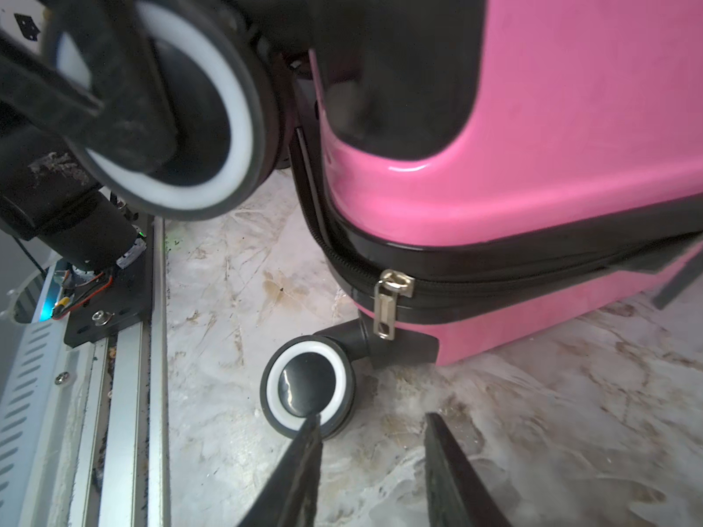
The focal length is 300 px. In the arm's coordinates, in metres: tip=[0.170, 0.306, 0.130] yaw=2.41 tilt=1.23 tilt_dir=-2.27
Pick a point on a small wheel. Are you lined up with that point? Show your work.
Small wheel: at (306, 377)
Where the gripper would land if lowered vertically: (394, 492)
Error right in the image ≈ -0.045 m
Error up in the image ≈ 0.044 m
Image right, in the arm's axes = (cos(yaw), sin(yaw)) = (cos(2.41), sin(2.41)) = (-0.744, 0.668)
Image up, in the arm's axes = (-sin(yaw), cos(yaw)) = (-0.668, -0.744)
Move = error right × image right + error up × image up = -0.045 × (-0.744, 0.668) + 0.044 × (-0.668, -0.744) = (0.004, -0.063) m
Goal = tip + move = (0.170, 0.306) + (0.004, -0.063) = (0.174, 0.243) m
Distance to move = √(0.004² + (-0.063)²) = 0.063 m
Lined up (within 0.02 m)? 0.063 ≥ 0.02, so no
